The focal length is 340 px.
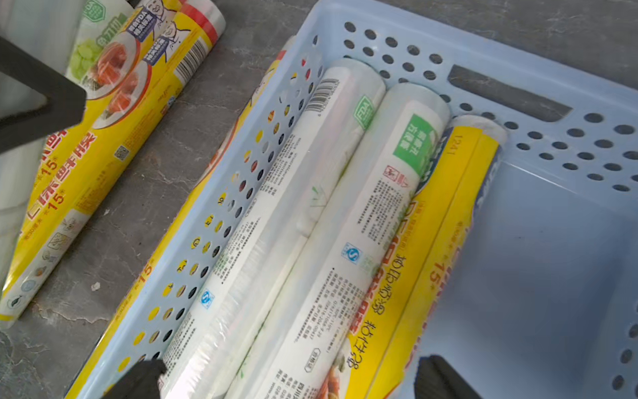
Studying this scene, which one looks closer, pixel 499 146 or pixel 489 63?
pixel 489 63

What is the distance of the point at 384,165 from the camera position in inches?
8.92

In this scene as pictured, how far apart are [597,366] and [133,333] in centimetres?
27.3

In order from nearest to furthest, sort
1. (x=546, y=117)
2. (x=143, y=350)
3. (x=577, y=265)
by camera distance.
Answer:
(x=143, y=350)
(x=546, y=117)
(x=577, y=265)

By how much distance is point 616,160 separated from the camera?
0.732ft

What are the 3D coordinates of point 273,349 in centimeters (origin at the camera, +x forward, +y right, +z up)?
(20.7, -2.9, -8.5)

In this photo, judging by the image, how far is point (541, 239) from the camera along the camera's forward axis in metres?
0.253

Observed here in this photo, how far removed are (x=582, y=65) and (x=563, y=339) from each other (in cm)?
19.7

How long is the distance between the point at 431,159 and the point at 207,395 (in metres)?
0.199

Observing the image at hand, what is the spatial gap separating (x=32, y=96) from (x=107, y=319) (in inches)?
7.54

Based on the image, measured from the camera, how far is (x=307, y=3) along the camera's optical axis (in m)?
0.328

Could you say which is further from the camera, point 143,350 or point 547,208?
point 547,208

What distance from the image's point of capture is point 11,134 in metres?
0.119

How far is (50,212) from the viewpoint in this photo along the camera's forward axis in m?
0.248

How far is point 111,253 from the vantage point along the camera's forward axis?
0.272 meters

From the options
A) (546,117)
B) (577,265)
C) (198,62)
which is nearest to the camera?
(546,117)

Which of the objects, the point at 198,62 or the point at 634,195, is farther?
the point at 198,62

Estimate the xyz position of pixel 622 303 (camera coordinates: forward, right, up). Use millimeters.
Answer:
(227, 182, -59)

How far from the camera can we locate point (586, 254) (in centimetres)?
24.9

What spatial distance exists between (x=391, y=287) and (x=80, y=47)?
322 mm

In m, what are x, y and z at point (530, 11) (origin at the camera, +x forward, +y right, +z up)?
(0.306, 0.178, 0.149)

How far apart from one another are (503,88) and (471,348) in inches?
6.17

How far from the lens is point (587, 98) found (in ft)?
0.651
